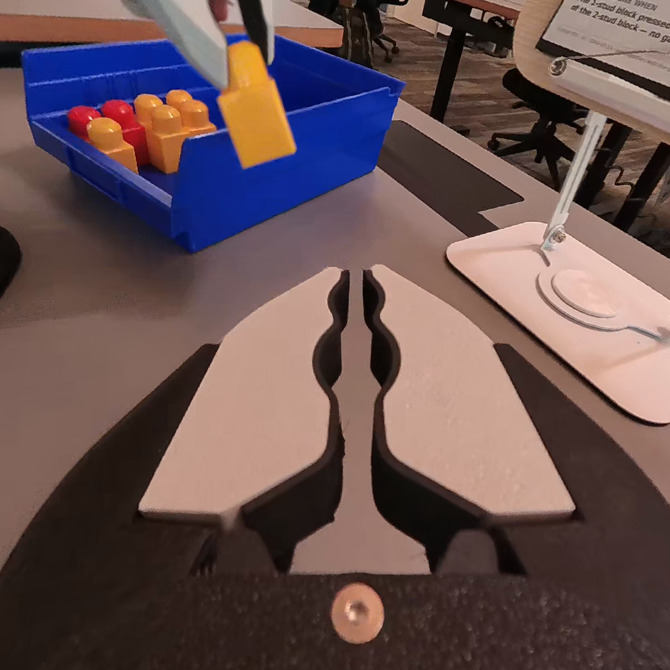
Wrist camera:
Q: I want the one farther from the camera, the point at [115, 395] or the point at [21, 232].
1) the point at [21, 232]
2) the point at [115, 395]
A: 1
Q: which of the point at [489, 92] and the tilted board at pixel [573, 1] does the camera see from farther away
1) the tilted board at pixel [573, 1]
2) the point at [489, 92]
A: 2
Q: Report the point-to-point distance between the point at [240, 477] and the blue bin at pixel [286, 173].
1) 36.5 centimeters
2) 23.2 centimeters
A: 1
